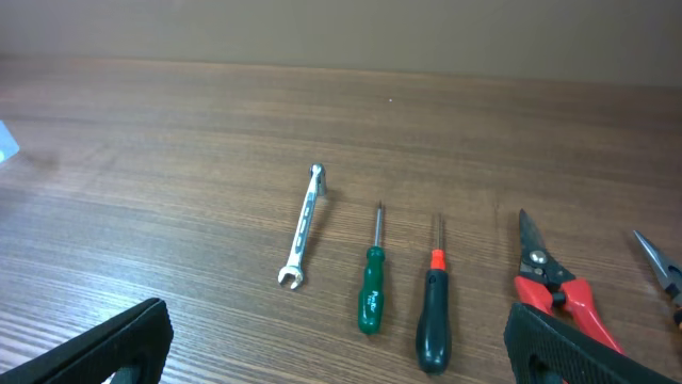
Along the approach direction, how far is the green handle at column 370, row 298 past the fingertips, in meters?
0.120 m
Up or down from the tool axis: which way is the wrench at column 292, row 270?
down
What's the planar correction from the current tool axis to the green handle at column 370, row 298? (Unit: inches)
right 0.9 in, down 3.9 in
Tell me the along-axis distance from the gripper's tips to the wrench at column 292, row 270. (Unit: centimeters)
15.2 cm
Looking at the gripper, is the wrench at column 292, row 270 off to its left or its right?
left
